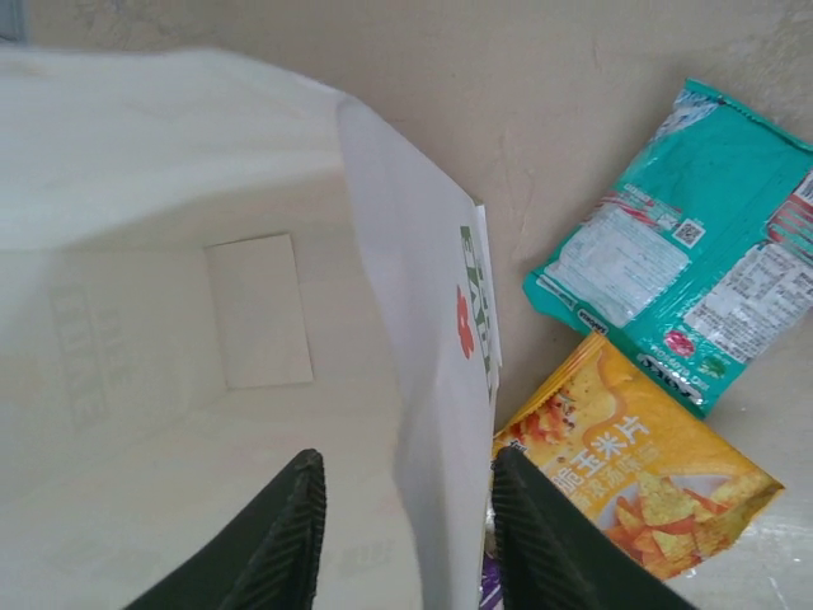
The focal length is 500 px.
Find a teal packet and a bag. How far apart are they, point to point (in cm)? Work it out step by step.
Teal packet: pixel (687, 267), depth: about 27.0 cm
Bag: pixel (247, 278), depth: about 36.7 cm
Offset in the image plane: about 27.2 cm
Depth offset = 36.7 - 27.0 = 9.7 cm
Total distance = sqrt(offset in the image plane^2 + depth offset^2) = sqrt(27.2^2 + 9.7^2) = 28.9 cm
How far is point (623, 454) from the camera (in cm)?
29.1
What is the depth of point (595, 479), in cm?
30.4
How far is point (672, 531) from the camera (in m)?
0.29
